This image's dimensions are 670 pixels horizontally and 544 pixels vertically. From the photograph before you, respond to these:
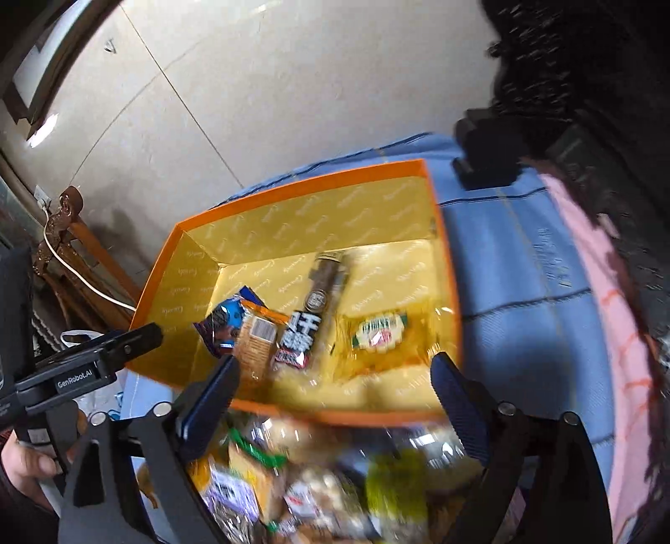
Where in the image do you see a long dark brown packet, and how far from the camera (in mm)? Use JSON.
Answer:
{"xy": [322, 289], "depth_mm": 299}

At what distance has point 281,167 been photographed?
39.7 cm

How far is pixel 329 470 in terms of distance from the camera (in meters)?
0.165

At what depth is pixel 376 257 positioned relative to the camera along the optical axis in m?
0.311

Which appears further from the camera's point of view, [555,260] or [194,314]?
[194,314]

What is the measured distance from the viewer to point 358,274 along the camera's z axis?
12.11 inches

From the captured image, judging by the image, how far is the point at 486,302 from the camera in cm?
24.0

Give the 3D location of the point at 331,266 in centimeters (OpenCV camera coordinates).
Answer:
(-0.7, -2.0, 31.2)

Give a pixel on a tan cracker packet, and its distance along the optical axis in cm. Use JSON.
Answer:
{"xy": [258, 339], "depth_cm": 26.2}

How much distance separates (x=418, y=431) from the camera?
19.3cm

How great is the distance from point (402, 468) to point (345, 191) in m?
0.262

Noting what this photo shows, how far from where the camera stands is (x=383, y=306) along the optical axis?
0.277 m

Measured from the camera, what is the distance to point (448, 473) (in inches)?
6.33

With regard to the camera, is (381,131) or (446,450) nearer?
(446,450)

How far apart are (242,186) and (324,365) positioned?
1.144 ft

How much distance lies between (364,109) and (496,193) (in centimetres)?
22.3

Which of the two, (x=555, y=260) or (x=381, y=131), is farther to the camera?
(x=381, y=131)

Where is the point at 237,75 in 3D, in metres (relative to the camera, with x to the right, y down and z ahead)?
(-0.136, -0.284, 0.247)

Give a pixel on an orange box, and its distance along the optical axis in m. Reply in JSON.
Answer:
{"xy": [294, 187], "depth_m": 0.253}

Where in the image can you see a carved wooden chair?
[70, 234]

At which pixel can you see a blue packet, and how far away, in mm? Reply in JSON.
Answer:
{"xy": [228, 318], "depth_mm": 284}

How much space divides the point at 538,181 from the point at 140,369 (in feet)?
1.963
